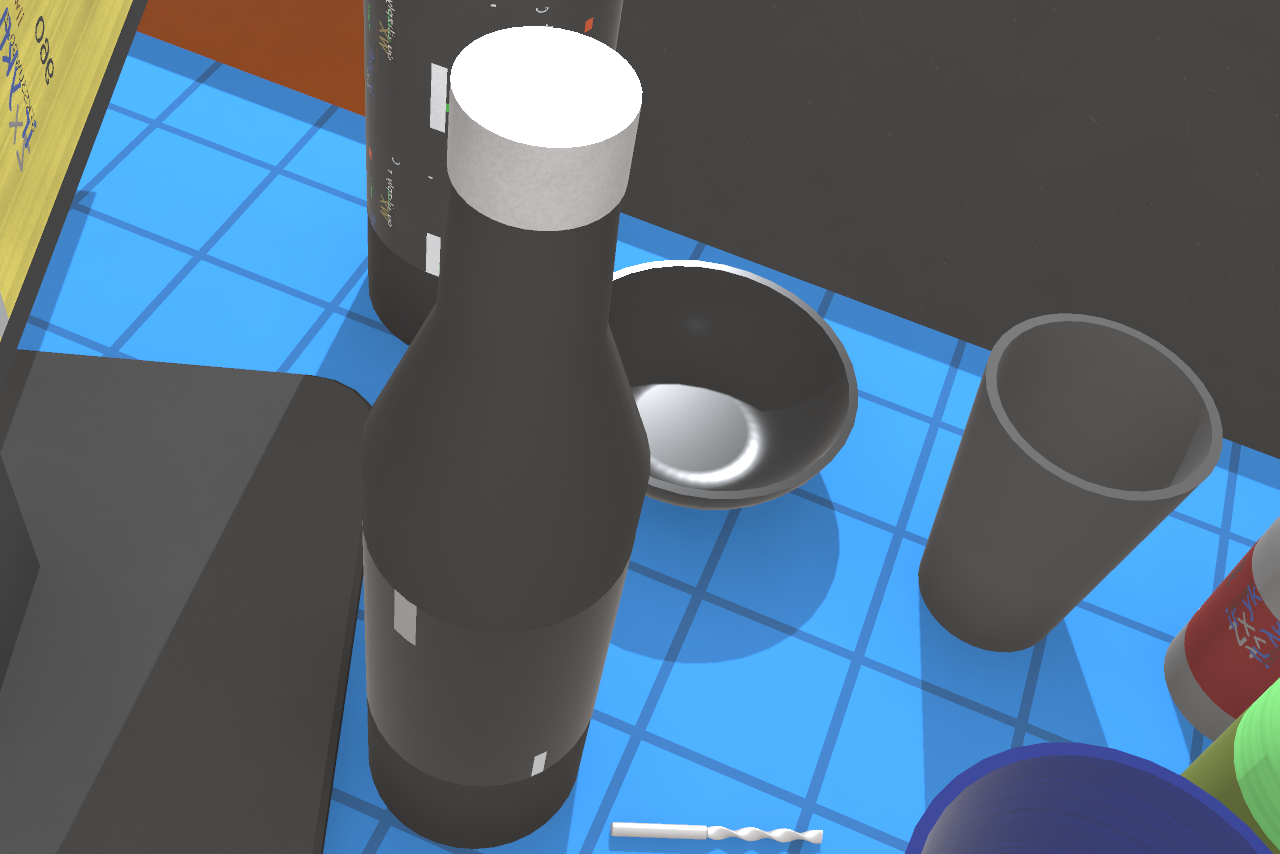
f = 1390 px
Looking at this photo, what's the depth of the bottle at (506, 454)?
About 25.6 centimeters.
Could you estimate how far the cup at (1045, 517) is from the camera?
About 37.5 centimeters.
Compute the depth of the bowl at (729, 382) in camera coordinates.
About 49.0 centimeters.
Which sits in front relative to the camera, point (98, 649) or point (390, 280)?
Point (98, 649).
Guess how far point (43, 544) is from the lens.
About 40.4 centimeters.
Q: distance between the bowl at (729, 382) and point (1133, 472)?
About 14.1 centimeters.
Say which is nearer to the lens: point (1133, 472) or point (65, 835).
Point (65, 835).
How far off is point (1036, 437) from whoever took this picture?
About 43.2 centimeters.
